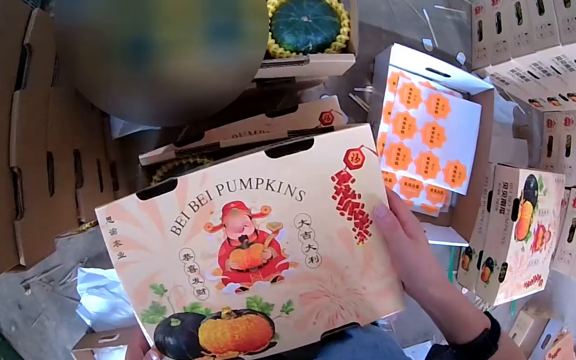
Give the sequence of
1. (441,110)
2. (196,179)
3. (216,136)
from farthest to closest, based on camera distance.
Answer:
(441,110) → (216,136) → (196,179)

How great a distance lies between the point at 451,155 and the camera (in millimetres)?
540

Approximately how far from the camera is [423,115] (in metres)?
0.546

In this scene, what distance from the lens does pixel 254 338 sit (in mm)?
285

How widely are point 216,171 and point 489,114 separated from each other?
0.575 meters

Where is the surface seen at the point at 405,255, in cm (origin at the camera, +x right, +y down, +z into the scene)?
(12.0, 7.5, 27.3)

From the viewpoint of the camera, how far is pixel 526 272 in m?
0.471

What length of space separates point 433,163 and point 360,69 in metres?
0.245

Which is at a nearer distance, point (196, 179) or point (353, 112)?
point (196, 179)

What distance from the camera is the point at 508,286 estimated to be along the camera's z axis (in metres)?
0.471

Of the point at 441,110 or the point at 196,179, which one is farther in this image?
the point at 441,110

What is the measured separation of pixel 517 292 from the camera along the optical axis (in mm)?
479

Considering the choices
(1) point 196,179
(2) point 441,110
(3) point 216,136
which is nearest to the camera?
(1) point 196,179

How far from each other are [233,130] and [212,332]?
0.889 ft

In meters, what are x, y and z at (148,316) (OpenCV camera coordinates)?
(-0.160, 0.149, 0.273)

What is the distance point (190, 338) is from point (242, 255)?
120mm

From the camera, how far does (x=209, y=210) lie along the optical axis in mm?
276

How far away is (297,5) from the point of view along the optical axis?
283mm

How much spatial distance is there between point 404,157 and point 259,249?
1.285ft

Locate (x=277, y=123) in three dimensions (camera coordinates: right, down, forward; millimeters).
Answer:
(-16, -83, 416)

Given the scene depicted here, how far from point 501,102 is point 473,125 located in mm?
172

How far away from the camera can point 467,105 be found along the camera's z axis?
0.526m
